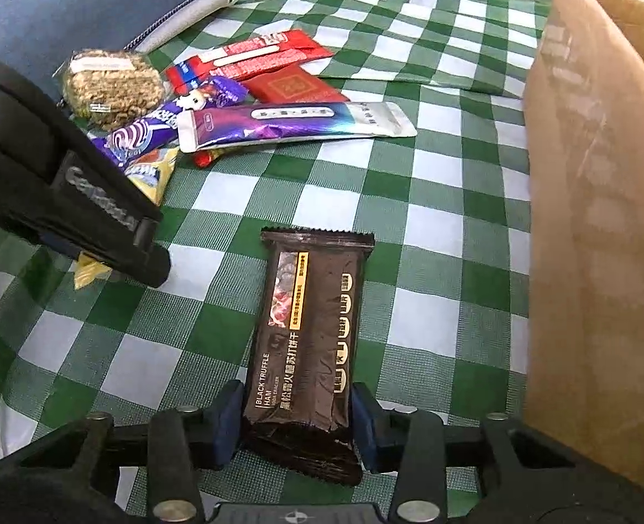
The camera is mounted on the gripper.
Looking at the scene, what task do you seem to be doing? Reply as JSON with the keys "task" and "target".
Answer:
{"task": "picking up a packaged snack, perhaps to bag it", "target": "dark brown snack pack"}
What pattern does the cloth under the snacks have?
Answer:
It has a green and white checked pattern.
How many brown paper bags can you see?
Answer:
There is one brown paper bag, on the right.
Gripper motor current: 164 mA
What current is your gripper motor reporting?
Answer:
164 mA
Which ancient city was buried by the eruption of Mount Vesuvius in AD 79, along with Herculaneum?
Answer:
Pompeii
camera to the dark brown truffle-ham cracker pack seen at [309, 343] distance pls
Reply in plain English.
Answer:
I'd say 0.14 meters.
